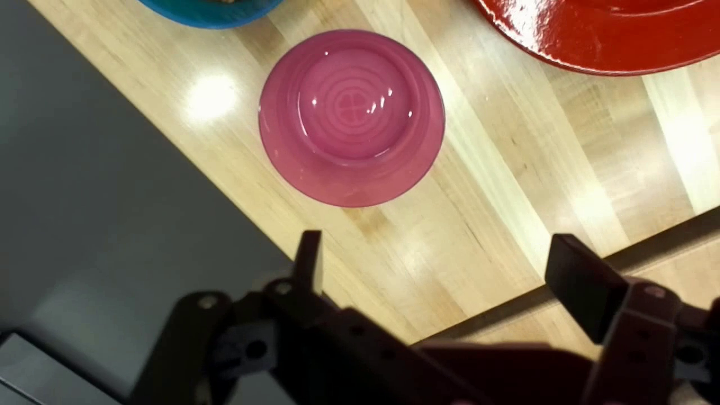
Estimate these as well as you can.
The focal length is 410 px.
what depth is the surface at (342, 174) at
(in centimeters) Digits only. 31.6
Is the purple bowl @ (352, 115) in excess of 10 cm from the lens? Yes.
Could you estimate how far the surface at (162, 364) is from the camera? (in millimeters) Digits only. 85
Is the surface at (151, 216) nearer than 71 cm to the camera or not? Yes.
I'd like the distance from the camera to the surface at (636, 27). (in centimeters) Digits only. 25.5
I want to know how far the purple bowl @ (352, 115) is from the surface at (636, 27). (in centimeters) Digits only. 18.6
